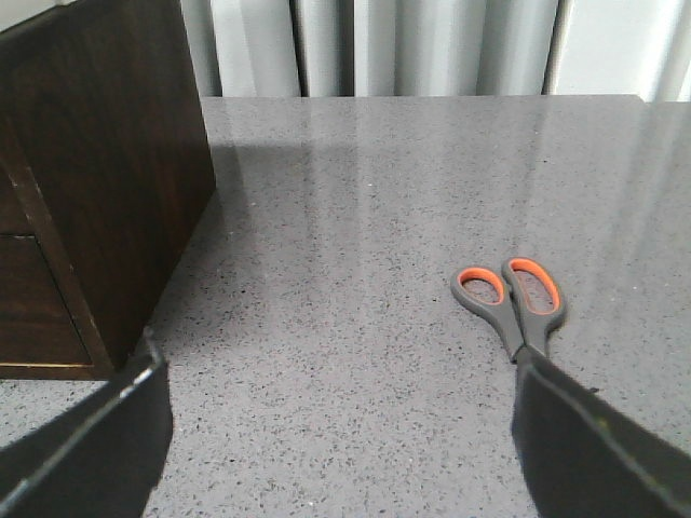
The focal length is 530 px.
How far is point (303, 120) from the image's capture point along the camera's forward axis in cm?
66.8

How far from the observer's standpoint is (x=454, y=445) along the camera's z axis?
29.8 centimetres

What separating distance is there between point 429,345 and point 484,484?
0.323 feet

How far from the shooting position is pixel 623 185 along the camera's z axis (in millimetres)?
519

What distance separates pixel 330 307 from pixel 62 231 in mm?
185

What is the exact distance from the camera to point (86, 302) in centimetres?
30.3

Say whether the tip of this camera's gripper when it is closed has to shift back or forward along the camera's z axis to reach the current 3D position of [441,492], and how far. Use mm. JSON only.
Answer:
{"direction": "forward", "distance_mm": 160}

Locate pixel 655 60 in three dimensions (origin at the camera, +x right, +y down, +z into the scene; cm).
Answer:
(37.9, -23.1, 65.9)

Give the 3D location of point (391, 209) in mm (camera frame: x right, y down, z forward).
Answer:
(39, -35, 497)

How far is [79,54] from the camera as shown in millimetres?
289

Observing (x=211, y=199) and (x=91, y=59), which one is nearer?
(x=91, y=59)

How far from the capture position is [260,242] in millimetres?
461

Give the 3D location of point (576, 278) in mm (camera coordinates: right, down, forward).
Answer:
(174, 24, 408)

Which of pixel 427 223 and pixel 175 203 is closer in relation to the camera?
pixel 175 203

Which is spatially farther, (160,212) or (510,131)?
(510,131)

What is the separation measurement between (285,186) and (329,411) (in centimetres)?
27.9

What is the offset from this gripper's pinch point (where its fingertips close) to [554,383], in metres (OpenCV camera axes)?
(0.036, -0.007, -0.022)

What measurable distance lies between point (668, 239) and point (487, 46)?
0.376 m

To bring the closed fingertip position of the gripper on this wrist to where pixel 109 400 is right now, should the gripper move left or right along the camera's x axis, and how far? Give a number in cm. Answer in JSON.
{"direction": "left", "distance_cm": 3.7}

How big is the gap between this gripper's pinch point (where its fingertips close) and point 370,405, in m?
0.214

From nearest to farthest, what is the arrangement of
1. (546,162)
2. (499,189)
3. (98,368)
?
(98,368) < (499,189) < (546,162)

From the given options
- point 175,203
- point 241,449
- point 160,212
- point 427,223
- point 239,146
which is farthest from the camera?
point 239,146

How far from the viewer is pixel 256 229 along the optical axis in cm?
47.6

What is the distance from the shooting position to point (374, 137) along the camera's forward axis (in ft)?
2.055

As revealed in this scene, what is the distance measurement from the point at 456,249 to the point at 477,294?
0.189ft

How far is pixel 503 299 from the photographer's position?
1.236 feet

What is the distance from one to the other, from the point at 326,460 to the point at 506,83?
0.586 m
